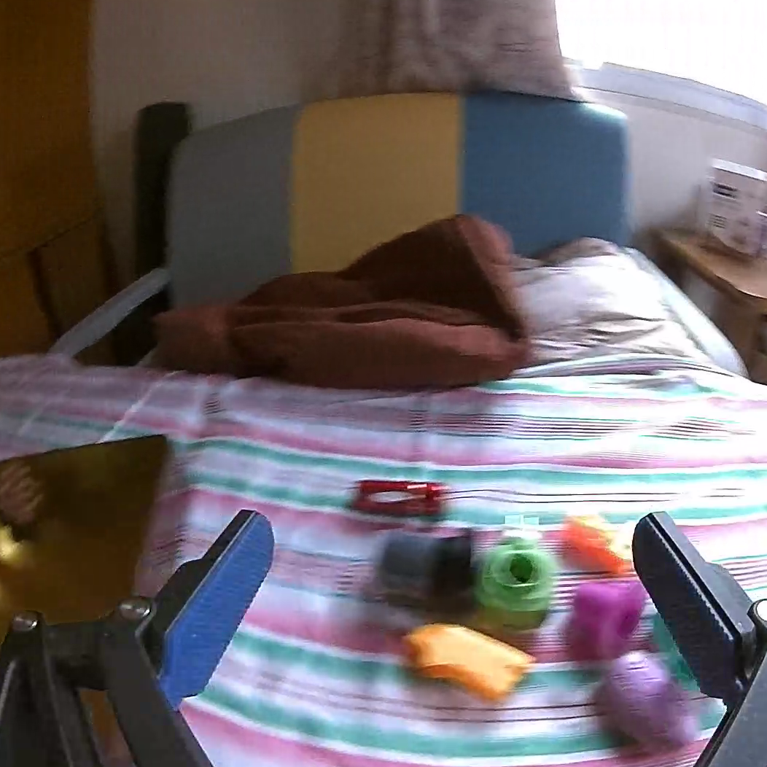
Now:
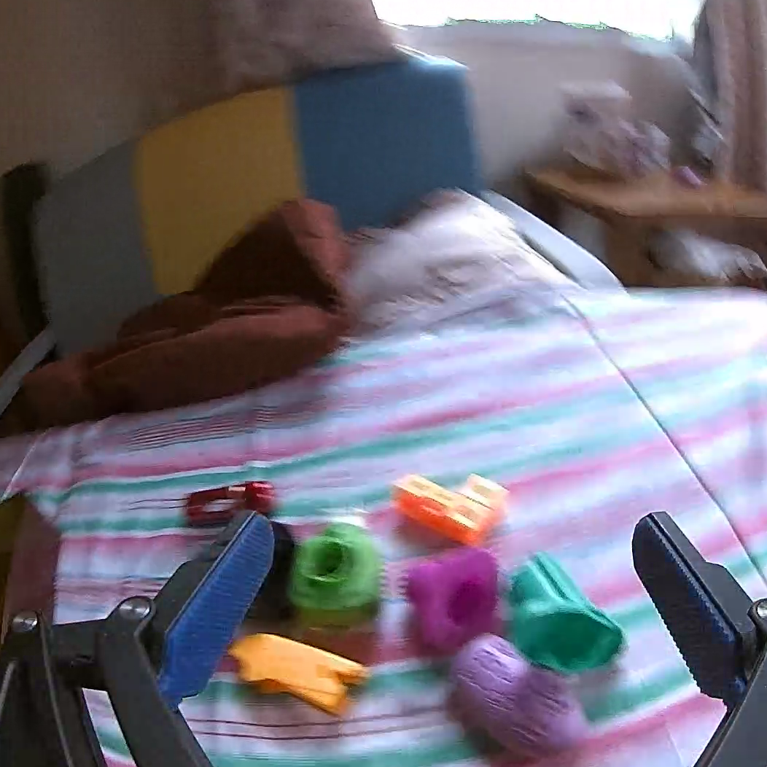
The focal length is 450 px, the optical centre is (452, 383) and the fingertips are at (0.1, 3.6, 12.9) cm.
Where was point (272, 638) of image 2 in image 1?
[457, 628]
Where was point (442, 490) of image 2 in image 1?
[608, 525]
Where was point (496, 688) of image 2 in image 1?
[639, 692]
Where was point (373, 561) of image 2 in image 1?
[548, 575]
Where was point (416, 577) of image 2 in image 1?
[593, 593]
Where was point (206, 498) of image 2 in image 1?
[377, 487]
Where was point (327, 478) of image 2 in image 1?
[498, 493]
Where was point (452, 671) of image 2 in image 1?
[606, 675]
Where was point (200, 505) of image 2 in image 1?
[368, 493]
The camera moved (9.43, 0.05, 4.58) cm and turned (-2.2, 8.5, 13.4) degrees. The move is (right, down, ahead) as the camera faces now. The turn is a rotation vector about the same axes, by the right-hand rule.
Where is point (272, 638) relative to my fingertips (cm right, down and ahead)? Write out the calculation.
In image 1: (457, 628)
Lens distortion: too large to triangulate
Depth ≈ 19.6 cm
Right of the camera ≈ -9.5 cm
Down from the camera ≈ 13.5 cm
From the fingertips = (right, down, depth) − fingertips = (-9.5, 13.5, 19.6) − (0.1, 3.6, 12.9) = (-9.6, 9.9, 6.7) cm
Between the fingers? no
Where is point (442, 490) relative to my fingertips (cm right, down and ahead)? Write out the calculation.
In image 1: (608, 525)
Lens distortion: too large to triangulate
Depth ≈ 28.5 cm
Right of the camera = (x − centre x) × depth ÷ focal length = (442 − 452) × 28.5 ÷ 450 = -0.6 cm
Down from the camera = (y − centre y) × depth ÷ focal length = (490 − 383) × 28.5 ÷ 450 = 6.8 cm
From the fingertips = (right, down, depth) − fingertips = (-0.6, 6.8, 28.5) − (0.1, 3.6, 12.9) = (-0.7, 3.2, 15.6) cm
Between the fingers? no
